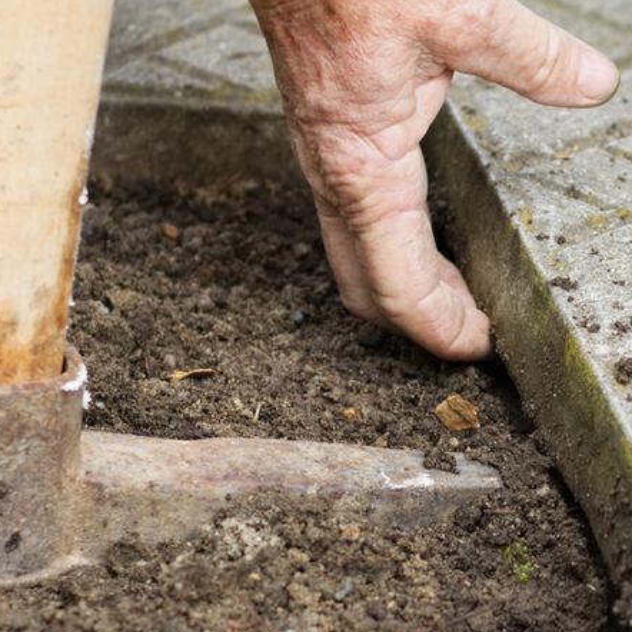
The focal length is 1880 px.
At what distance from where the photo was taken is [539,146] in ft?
8.34

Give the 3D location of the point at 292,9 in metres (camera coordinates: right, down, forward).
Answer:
(-0.03, -0.35, 2.17)

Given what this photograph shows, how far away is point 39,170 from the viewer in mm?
1681

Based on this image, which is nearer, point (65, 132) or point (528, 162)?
point (65, 132)

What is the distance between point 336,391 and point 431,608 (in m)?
0.43

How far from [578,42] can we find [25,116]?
2.82 ft

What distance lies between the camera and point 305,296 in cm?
246

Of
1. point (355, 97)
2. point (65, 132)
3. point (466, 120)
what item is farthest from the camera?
point (466, 120)

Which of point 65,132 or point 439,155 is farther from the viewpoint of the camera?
point 439,155

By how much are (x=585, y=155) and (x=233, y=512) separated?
34.7 inches

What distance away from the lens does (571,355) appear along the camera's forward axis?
208 cm

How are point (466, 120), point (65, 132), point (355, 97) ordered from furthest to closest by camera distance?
point (466, 120), point (355, 97), point (65, 132)

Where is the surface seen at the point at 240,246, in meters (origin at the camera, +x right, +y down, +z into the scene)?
(-0.10, -0.09, 2.55)

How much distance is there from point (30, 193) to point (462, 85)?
1.13 meters

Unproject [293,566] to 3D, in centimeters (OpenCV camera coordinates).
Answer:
(-2, 25, 188)

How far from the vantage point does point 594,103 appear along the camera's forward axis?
7.61 ft

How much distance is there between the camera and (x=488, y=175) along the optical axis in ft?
8.03

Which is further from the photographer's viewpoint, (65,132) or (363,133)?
(363,133)

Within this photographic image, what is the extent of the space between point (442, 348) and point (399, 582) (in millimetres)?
432

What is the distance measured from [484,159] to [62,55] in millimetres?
947

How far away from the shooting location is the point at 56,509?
182 cm

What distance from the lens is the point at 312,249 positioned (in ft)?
8.43

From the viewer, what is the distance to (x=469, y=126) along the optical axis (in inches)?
101
